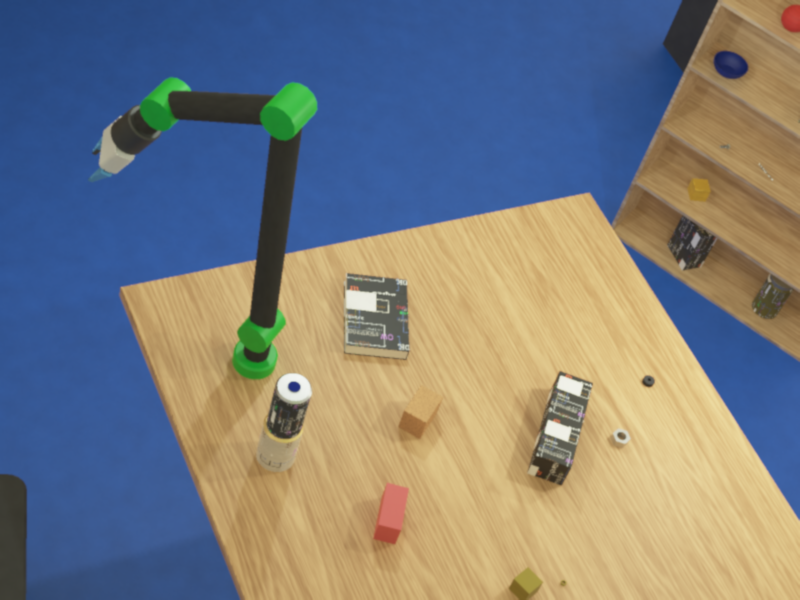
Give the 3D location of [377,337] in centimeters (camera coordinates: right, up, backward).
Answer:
(-4.5, -7.5, -300.3)

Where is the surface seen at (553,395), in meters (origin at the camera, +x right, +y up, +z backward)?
(0.303, -0.189, -2.955)

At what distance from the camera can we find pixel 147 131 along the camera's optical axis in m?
2.641

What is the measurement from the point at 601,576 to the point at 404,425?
1.542 feet

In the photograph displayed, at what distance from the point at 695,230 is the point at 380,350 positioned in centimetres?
173.0

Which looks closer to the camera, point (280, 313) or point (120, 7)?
point (280, 313)

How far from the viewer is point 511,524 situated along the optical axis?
282.6cm

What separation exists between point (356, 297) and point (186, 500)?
0.927m

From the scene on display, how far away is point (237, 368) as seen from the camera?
2903 millimetres

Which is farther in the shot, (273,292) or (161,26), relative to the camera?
(161,26)

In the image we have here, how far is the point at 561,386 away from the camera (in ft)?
9.754

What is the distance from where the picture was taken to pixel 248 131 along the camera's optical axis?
453.6 centimetres

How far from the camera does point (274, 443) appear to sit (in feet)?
8.909

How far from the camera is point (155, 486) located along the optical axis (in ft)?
12.163

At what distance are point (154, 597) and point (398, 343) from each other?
0.987 m

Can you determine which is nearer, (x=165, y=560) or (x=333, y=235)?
(x=165, y=560)

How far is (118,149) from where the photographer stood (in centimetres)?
268.1
